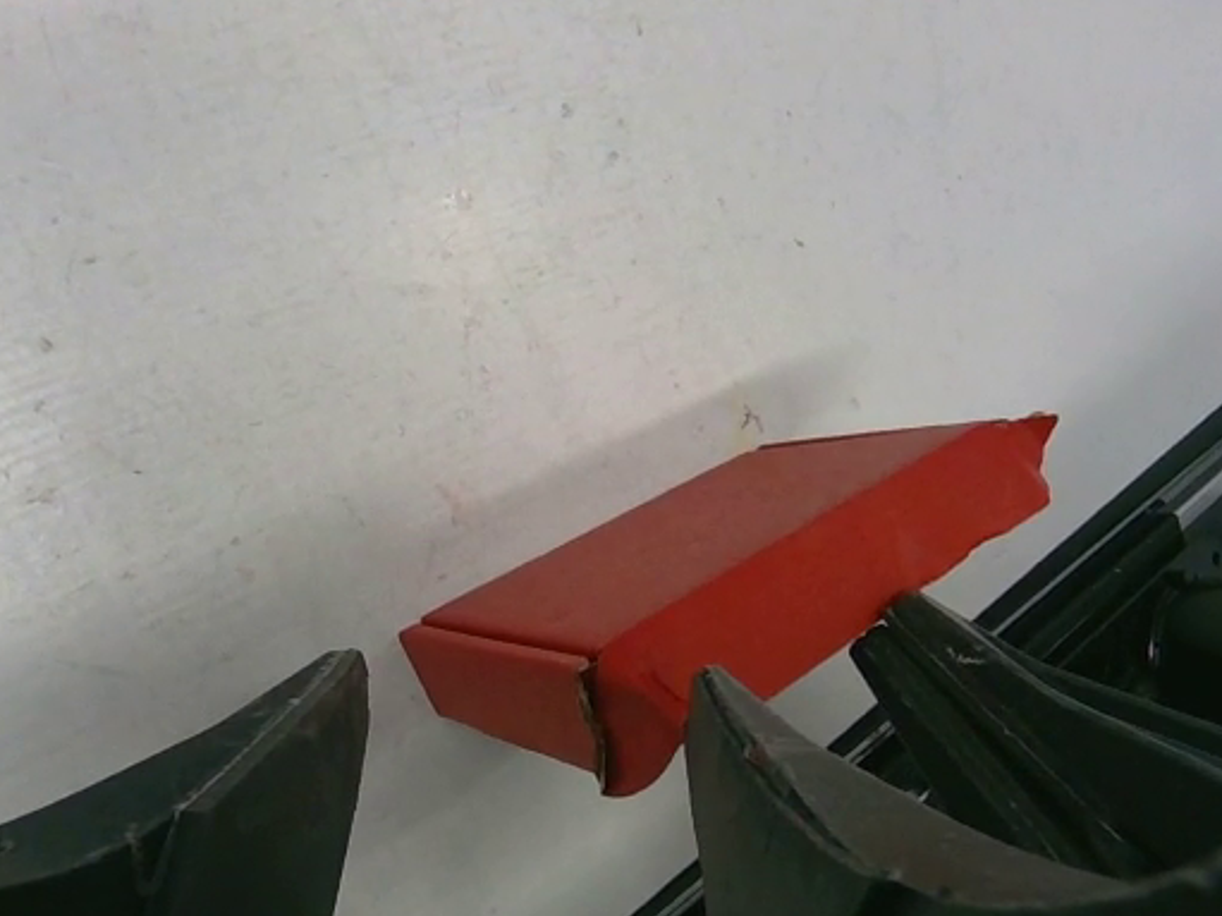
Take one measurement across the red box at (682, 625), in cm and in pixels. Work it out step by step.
True size: about 14.4 cm
Endpoints: (480, 728), (1047, 440)
Size in pixels = sqrt((1047 - 480)^2 + (728 - 440)^2) = 636 px
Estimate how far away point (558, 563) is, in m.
0.231
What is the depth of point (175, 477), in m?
0.203
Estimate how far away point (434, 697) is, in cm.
22.7
